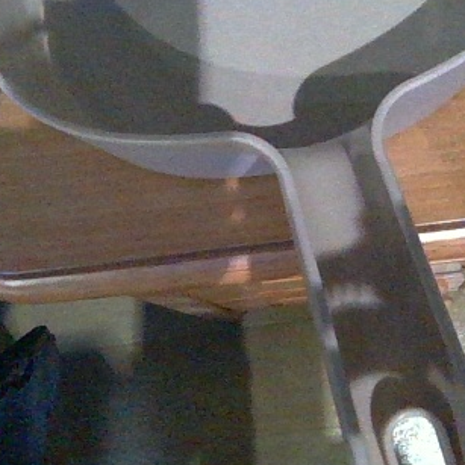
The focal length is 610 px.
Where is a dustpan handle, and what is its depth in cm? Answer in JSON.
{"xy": [393, 353], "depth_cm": 14.1}
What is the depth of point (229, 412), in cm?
70.3
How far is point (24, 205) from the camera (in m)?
0.24
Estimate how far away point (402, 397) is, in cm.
13.8
